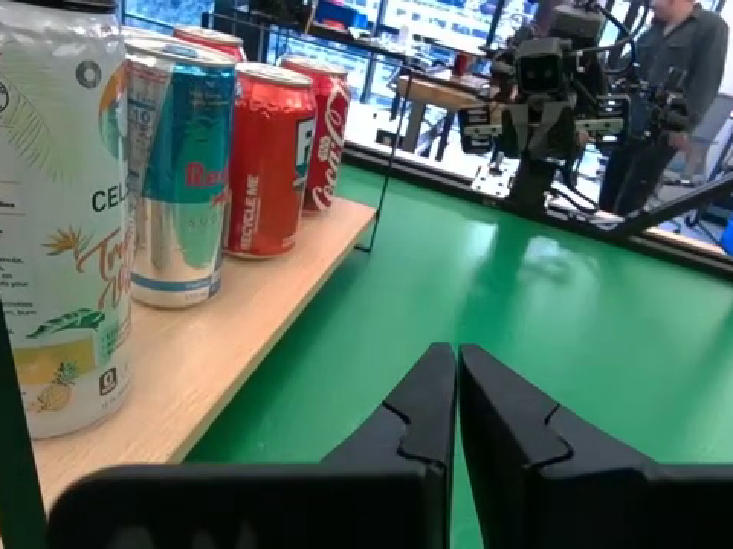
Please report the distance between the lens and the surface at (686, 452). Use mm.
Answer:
317 millimeters
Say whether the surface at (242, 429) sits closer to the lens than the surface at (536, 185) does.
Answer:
yes
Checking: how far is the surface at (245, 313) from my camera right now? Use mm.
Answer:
300 millimeters
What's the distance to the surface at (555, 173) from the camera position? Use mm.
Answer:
704 millimeters
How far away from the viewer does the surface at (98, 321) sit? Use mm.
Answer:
188 millimeters
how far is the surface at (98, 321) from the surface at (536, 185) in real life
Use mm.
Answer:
655 millimeters
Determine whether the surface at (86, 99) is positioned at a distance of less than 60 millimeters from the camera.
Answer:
no
